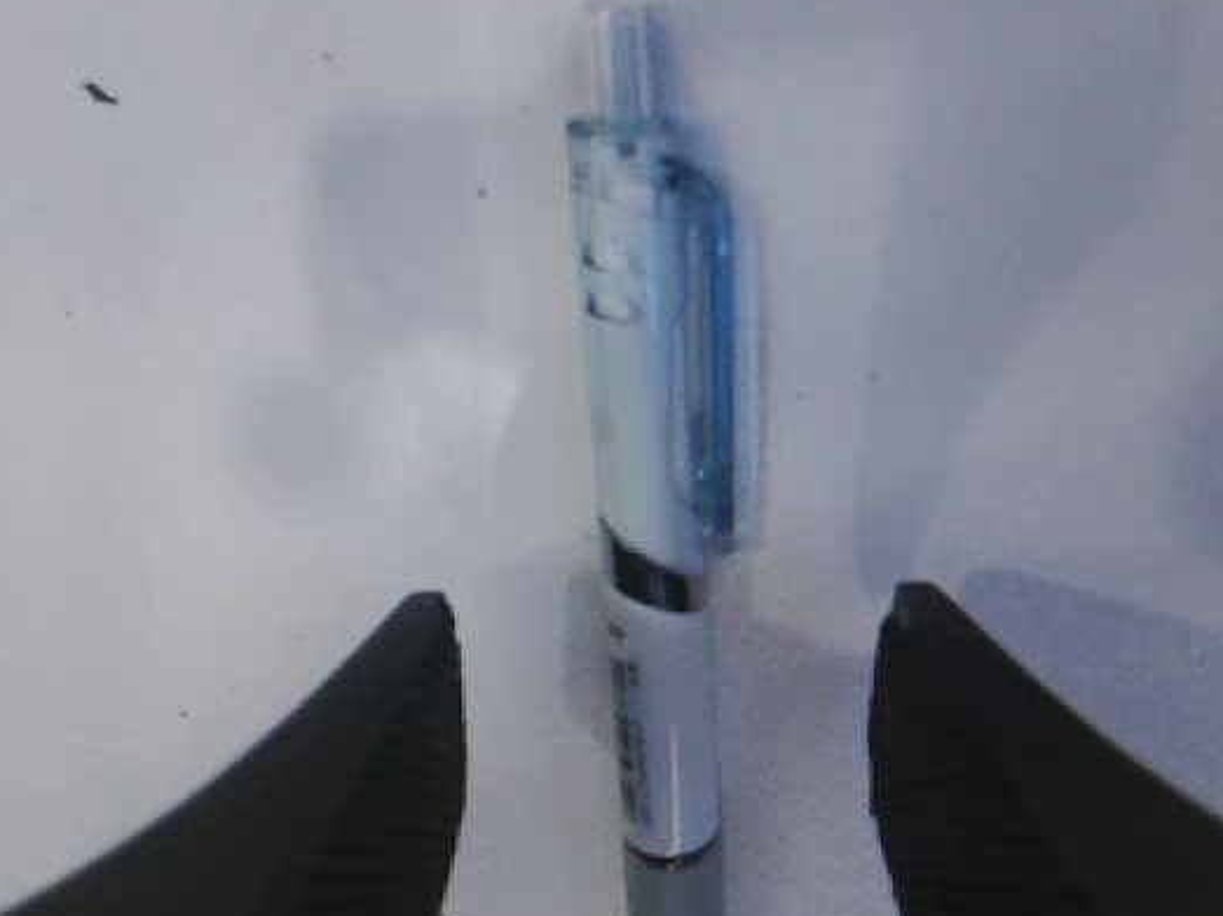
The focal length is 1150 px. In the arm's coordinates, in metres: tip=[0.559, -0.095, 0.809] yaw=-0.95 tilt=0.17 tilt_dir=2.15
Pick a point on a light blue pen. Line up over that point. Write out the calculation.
Light blue pen: at (652, 223)
Spot straight below the gripper: (662, 605)
Gap right in the image ≈ -0.002 m
Gap up in the image ≈ 0.041 m
Image right, in the arm's axes = (cos(yaw), sin(yaw)) = (cos(-0.95), sin(-0.95)) = (0.582, -0.813)
Image up, in the arm's axes = (-sin(yaw), cos(yaw)) = (0.813, 0.582)
Move = gap right · image right + gap up · image up = -0.002 · (0.582, -0.813) + 0.041 · (0.813, 0.582) = (0.032, 0.025) m
Target = tip + move = (0.559, -0.095) + (0.032, 0.025) = (0.591, -0.070) m
Distance to move = √(0.032² + 0.025²) = 0.041 m
Lined up to begin with (within 0.02 m)? 0.041 ≥ 0.02, so no
